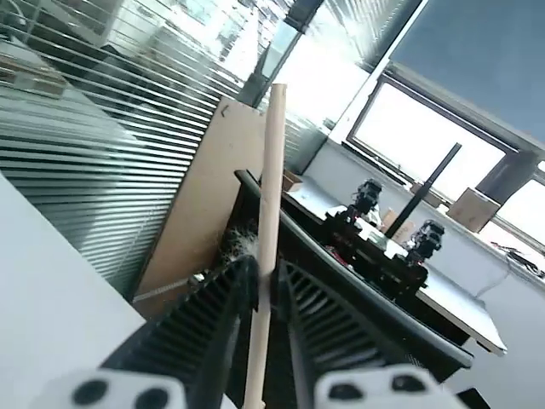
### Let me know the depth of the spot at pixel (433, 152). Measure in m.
1.970 m

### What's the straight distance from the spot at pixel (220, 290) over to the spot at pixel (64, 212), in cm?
96.2 cm

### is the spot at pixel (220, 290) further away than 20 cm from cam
Nope

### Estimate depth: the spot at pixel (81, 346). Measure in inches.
16.8 in

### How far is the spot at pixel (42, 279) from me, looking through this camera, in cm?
47.6 cm

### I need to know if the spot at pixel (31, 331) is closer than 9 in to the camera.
Nope

